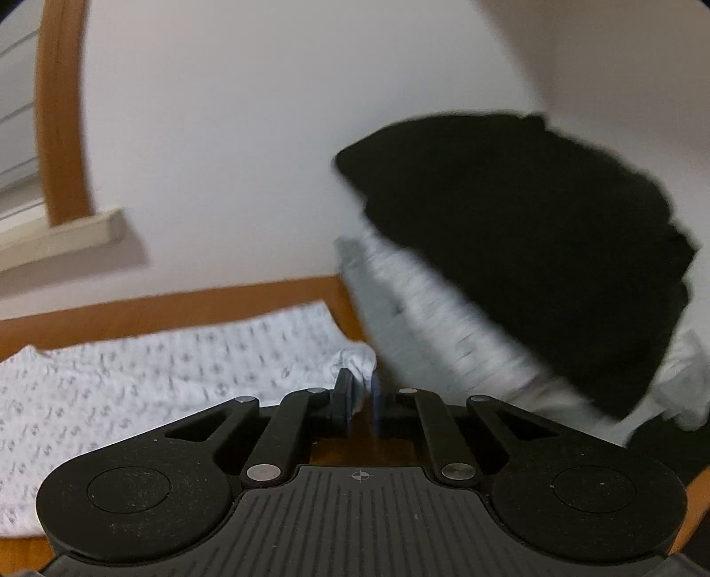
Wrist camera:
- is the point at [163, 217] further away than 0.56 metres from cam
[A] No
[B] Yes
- A
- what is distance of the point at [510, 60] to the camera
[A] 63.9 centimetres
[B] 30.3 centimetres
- B
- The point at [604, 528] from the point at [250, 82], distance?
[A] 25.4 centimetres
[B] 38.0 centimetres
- B
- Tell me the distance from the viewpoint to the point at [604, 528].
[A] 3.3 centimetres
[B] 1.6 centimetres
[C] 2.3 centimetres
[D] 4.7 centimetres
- A
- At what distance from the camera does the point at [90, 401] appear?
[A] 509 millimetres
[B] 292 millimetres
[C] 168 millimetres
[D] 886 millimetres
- C
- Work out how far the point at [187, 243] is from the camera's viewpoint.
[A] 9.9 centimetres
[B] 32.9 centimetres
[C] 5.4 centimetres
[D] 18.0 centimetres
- B
